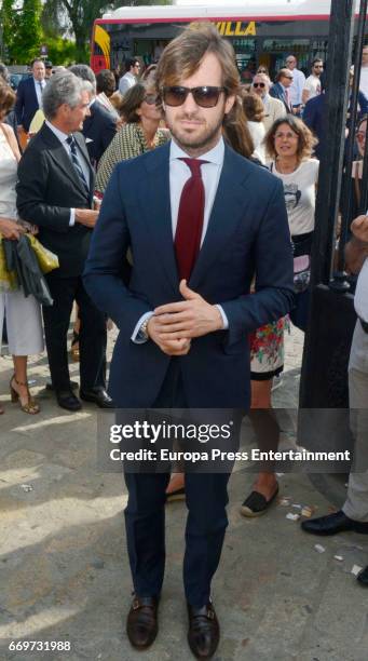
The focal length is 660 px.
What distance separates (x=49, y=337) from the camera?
4254 mm

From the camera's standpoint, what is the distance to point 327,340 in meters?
3.30

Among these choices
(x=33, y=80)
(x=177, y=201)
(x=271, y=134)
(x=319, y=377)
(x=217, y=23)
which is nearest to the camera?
(x=177, y=201)

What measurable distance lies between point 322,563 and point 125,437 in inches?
45.7

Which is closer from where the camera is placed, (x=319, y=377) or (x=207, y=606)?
(x=207, y=606)

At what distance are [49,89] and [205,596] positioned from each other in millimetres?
2923

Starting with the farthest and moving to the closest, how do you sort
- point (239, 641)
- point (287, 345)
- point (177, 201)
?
point (287, 345) → point (239, 641) → point (177, 201)

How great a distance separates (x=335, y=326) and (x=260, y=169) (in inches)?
52.2

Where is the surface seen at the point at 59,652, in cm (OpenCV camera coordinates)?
(-45, 116, 237)

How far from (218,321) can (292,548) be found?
57.9 inches

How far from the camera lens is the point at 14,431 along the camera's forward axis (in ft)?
13.1

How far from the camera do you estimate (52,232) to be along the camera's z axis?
13.3ft

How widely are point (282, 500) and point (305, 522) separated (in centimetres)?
27

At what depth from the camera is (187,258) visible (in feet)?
6.77

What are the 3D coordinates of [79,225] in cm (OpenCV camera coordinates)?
(-65, -65, 407)

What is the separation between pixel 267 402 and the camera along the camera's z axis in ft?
10.9

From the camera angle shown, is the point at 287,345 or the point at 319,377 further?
the point at 287,345

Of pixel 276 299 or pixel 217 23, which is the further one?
pixel 217 23

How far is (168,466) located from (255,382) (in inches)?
39.5

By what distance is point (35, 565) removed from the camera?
282 cm

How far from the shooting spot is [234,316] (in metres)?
2.02

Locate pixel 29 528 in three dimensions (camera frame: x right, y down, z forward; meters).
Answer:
(-0.72, 0.93, 3.08)

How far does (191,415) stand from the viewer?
7.25 feet
